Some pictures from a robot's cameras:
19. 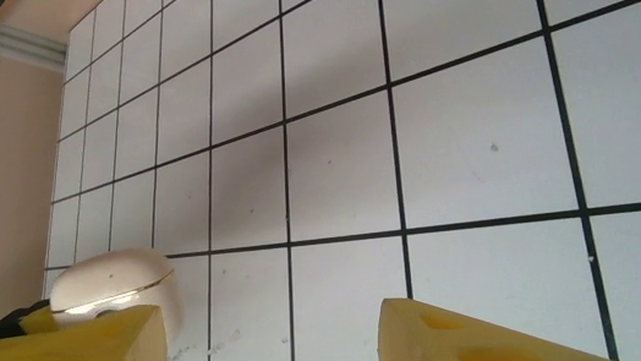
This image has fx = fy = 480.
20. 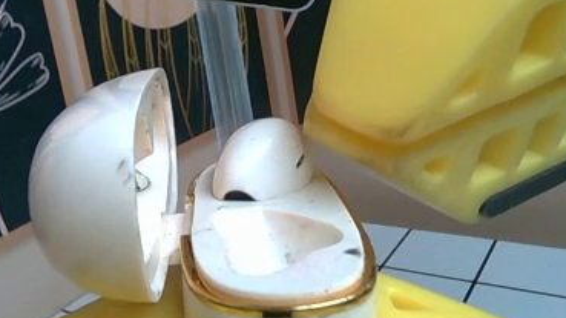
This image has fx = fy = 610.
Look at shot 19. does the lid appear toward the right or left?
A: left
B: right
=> A: left
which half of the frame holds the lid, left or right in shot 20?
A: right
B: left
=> B: left
